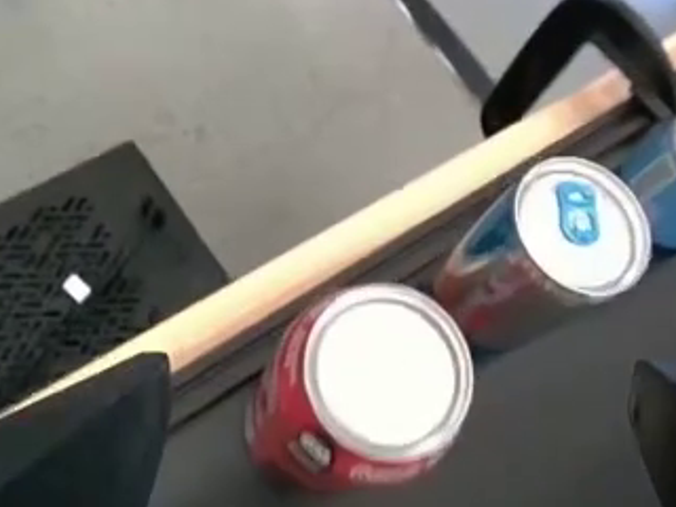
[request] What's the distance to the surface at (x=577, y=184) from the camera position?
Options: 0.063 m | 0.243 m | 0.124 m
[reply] 0.243 m
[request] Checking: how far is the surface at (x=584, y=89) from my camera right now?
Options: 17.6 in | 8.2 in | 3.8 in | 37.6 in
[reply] 17.6 in
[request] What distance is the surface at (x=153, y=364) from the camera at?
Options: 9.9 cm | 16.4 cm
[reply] 9.9 cm
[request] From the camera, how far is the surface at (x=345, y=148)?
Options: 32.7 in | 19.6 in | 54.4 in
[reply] 54.4 in
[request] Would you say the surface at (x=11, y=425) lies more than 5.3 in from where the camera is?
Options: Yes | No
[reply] No
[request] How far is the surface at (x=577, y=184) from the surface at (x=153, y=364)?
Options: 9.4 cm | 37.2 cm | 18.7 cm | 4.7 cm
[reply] 18.7 cm
